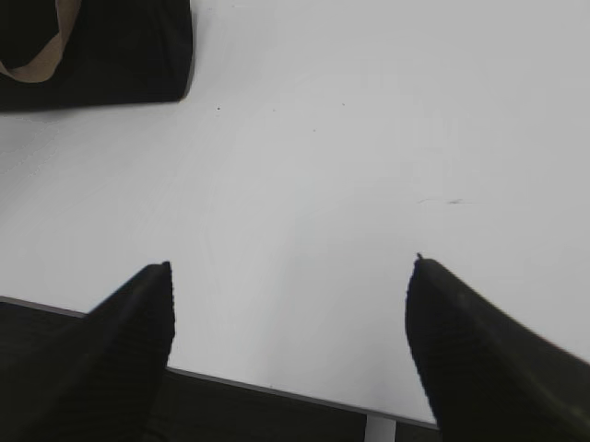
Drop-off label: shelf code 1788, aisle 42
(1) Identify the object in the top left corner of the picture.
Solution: It is a black, bag-like item with a tan strap or handle.
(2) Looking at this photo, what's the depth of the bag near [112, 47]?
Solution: roughly 400mm
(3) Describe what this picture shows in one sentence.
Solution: A mostly bare white tabletop with a few small marks is seen from above, with a black item with a tan strap at the top left and two dark gripper fingers at the bottom.
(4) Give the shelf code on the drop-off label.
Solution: The shelf code is 1788.
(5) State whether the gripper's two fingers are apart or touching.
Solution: Apart, with the gripper open
